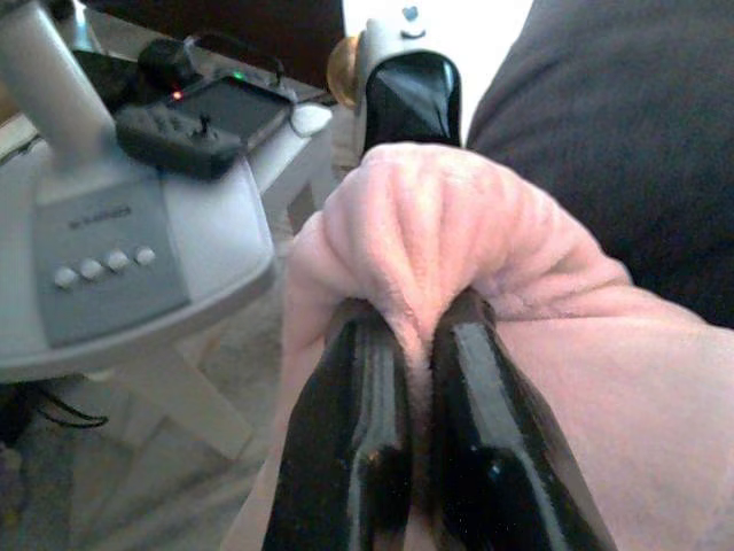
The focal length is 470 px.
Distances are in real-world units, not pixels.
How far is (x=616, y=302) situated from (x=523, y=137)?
0.253ft

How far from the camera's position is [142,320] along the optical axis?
316mm

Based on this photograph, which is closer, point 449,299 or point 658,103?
point 449,299

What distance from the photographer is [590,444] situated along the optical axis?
0.09 m

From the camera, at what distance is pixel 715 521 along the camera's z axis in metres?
0.08

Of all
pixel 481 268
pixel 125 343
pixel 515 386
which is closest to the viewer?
pixel 515 386

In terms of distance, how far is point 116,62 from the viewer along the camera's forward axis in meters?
0.50

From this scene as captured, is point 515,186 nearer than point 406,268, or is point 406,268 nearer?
point 406,268

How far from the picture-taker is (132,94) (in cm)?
48.0

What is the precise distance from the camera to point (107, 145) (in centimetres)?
36.6

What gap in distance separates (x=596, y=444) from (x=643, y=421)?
0.01 metres

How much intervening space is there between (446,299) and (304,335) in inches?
1.69

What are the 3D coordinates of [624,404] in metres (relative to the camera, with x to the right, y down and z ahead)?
(0.050, 0.027, 0.093)

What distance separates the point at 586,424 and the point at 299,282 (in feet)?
0.21

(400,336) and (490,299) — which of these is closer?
(400,336)

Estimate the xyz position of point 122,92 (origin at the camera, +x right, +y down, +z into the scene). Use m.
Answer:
(-0.264, -0.183, 0.479)

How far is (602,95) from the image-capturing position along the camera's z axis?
0.521 ft

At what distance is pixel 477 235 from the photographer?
8.8 cm

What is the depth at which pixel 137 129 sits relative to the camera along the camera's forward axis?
362mm

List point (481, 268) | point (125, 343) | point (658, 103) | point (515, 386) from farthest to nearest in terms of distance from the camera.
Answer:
point (125, 343), point (658, 103), point (481, 268), point (515, 386)

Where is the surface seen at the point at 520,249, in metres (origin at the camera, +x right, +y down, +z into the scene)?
(0.032, -0.004, 0.103)
